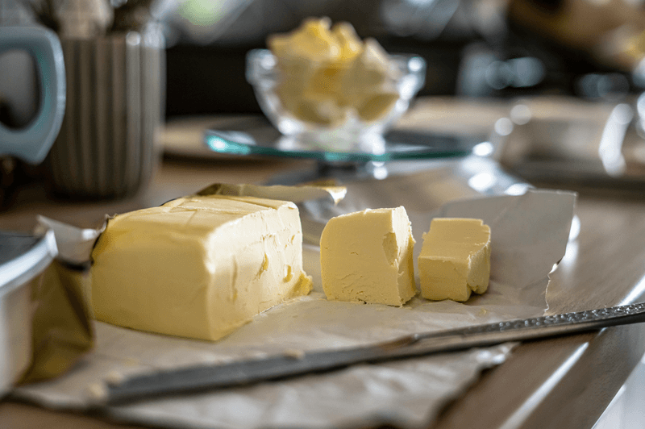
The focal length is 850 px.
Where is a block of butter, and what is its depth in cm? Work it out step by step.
Pixel: (197, 264)
Endpoints: (93, 284), (301, 247)
Size in the image = sqrt((301 - 93)^2 + (284 - 247)^2) = 211 px
Physical size ≈ 8.8 cm
Depth = focal length * physical size / size in the image = 850 * 8.8 / 211 = 35.5 cm
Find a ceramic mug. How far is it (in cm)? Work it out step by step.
Pixel: (108, 116)
Endpoints: (90, 198), (127, 32)
Size in the image = sqrt((127 - 90)^2 + (198 - 32)^2) = 170 px
Physical size ≈ 9.9 cm
Depth = focal length * physical size / size in the image = 850 * 9.9 / 170 = 49.5 cm
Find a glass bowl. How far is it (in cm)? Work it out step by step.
Pixel: (333, 97)
Endpoints: (255, 96), (410, 99)
Size in the image = sqrt((410 - 255)^2 + (99 - 96)^2) = 155 px
Physical size ≈ 9.8 cm
Depth = focal length * physical size / size in the image = 850 * 9.8 / 155 = 53.7 cm
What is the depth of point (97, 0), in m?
0.48
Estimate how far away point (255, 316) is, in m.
0.37
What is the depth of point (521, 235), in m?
0.42
